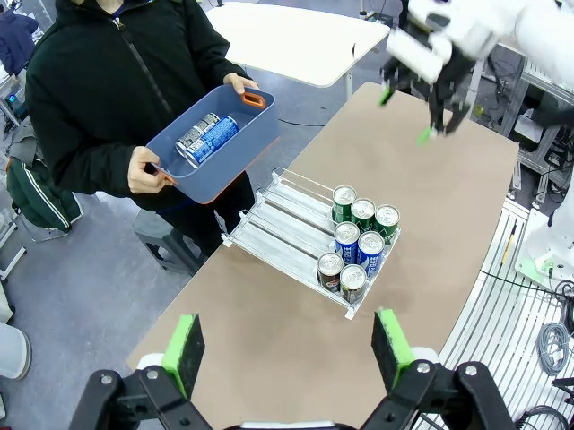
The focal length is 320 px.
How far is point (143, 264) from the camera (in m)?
1.880
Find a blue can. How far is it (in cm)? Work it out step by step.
Pixel: (371, 244)
Edges: (358, 254), (382, 255)
Apparent span = √((382 − 358)² + (255 − 254)²) = 24 px
Real span ≈ 4.9 cm
Distance = focal length × real span / apparent span = 320 × 4.9 / 24 = 65.3 cm
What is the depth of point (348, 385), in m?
0.612
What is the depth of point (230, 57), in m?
1.339
